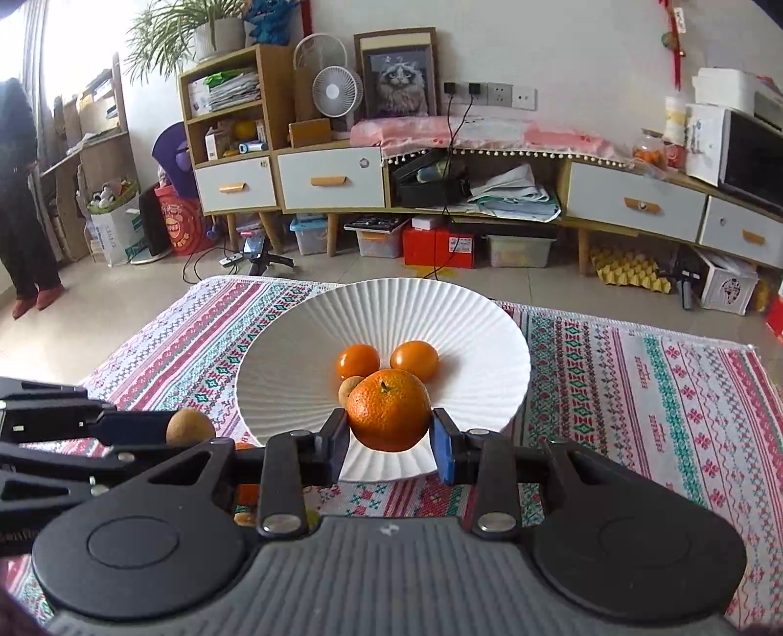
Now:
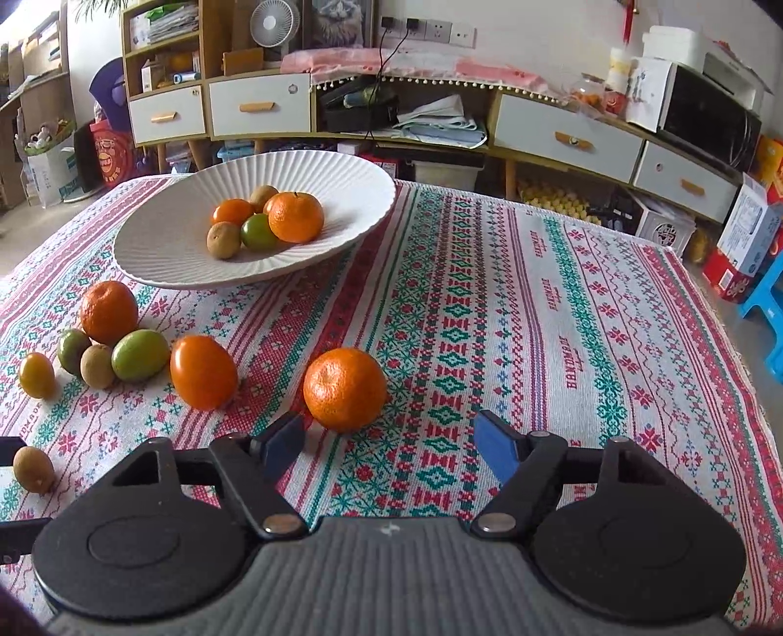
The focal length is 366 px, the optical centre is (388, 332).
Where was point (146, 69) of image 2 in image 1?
[209, 136]
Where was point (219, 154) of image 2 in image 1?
[291, 227]
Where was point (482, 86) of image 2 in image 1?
[552, 155]
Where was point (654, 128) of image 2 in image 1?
[715, 182]
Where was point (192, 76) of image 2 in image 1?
[258, 146]
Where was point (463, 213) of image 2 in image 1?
[573, 342]
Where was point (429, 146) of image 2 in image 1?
[504, 220]
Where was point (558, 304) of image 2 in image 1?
[663, 441]
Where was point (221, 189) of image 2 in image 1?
[334, 319]
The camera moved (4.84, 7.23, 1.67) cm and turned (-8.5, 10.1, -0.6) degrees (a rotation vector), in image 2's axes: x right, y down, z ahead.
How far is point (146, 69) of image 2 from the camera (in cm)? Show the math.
In image 1: (209, 136)
Lens distortion: too large to triangulate
Depth by eye ≈ 82.6 cm
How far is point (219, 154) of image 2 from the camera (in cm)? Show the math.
In image 1: (291, 227)
Lens distortion: too large to triangulate
Depth by eye ≈ 108.1 cm
